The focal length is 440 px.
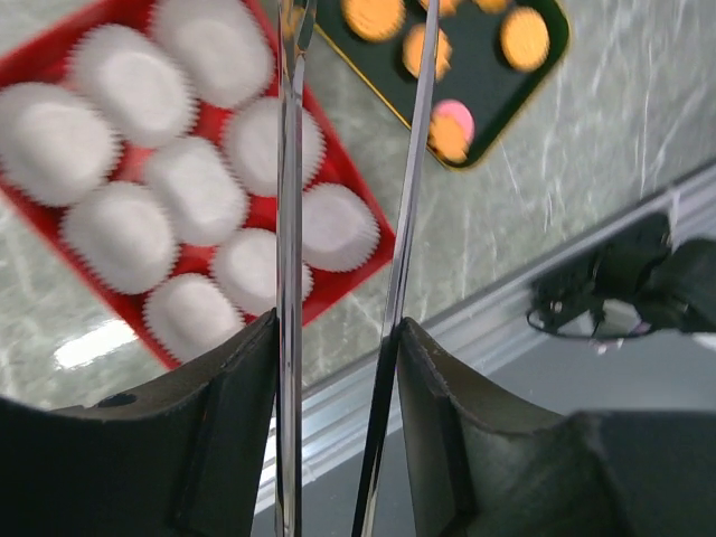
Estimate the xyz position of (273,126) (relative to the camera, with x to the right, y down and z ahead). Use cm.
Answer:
(-6.6, -11.5, 34.9)

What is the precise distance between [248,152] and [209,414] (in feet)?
1.001

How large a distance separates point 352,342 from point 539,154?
0.272 m

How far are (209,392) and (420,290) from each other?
0.371 meters

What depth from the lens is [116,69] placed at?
0.296 meters

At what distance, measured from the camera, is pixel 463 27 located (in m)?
0.389

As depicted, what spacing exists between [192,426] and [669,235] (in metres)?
0.615

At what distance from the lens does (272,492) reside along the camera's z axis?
0.440 m

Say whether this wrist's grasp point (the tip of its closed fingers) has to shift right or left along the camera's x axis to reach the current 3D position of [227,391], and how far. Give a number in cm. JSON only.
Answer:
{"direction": "left", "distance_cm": 2.0}

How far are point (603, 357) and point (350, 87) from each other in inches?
17.73

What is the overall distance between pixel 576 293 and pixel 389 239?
0.262 metres

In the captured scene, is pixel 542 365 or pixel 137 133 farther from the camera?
pixel 542 365

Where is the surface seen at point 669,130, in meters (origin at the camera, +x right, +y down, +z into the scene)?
(0.363, -0.164, 0.502)

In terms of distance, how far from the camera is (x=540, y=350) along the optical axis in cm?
51.3

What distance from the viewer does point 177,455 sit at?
65mm

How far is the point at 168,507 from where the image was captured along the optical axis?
6.7cm

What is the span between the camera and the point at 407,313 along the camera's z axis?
444mm

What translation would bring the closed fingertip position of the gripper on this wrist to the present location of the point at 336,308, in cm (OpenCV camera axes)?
(-1.3, 1.7, 26.7)

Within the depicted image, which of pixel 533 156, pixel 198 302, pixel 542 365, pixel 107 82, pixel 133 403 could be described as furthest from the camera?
pixel 542 365

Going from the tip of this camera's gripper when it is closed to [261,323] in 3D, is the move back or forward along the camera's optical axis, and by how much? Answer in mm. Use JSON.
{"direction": "back", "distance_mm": 19}

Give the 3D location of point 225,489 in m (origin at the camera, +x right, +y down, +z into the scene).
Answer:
(-0.027, 0.045, 0.090)

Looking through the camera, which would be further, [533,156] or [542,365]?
[542,365]

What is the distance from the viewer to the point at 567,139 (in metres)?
0.458

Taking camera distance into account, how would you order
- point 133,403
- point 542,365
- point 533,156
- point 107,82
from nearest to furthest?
1. point 133,403
2. point 107,82
3. point 533,156
4. point 542,365

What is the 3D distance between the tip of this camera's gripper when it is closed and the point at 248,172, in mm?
237

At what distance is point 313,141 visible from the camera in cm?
34.5

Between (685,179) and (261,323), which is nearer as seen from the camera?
(261,323)
